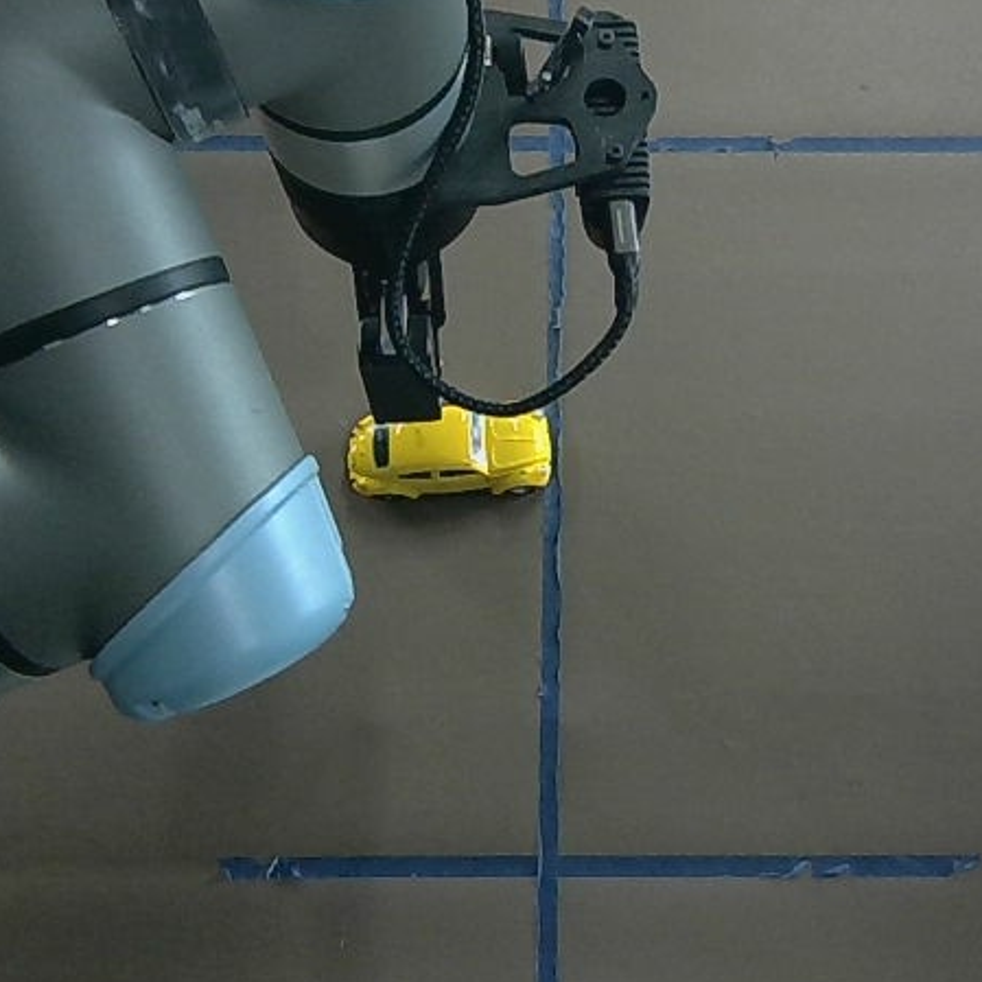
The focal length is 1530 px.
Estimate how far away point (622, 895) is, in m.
0.755
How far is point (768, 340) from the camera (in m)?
0.855
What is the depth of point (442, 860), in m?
0.759
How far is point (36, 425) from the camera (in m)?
0.399
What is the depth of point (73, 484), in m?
0.397
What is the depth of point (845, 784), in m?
0.771
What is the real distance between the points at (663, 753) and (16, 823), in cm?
32.5
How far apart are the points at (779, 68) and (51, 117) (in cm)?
59.4
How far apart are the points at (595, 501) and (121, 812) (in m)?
0.285
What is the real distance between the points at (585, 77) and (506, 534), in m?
0.344
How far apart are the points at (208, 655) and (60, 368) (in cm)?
8.4
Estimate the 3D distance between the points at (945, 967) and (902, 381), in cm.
30.1
